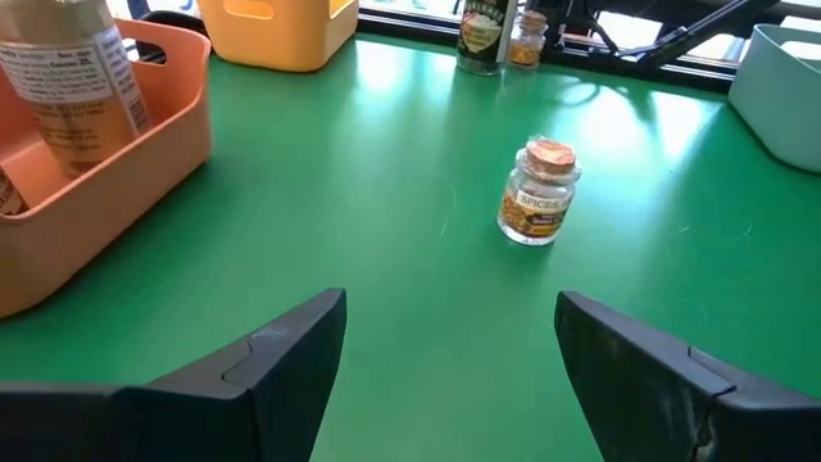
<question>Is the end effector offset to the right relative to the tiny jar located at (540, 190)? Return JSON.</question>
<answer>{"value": false}</answer>
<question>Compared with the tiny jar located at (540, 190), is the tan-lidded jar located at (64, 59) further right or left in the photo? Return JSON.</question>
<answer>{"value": "left"}</answer>
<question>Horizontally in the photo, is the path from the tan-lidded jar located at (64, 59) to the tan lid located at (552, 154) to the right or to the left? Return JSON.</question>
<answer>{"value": "right"}</answer>
